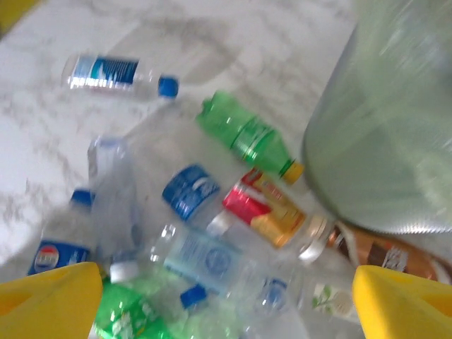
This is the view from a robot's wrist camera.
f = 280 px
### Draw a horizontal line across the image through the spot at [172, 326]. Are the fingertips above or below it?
Above.

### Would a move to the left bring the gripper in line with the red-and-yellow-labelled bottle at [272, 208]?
no

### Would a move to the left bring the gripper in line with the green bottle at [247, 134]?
no

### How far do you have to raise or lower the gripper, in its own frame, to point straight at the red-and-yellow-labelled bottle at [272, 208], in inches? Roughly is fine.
4 inches down.

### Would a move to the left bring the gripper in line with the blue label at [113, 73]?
yes

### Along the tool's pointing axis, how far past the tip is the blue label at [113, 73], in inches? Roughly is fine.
Roughly 13 inches.

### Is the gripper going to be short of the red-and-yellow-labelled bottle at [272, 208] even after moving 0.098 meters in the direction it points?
yes

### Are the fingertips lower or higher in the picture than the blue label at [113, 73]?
Lower.

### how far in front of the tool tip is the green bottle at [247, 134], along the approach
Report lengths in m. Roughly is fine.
0.27 meters forward.

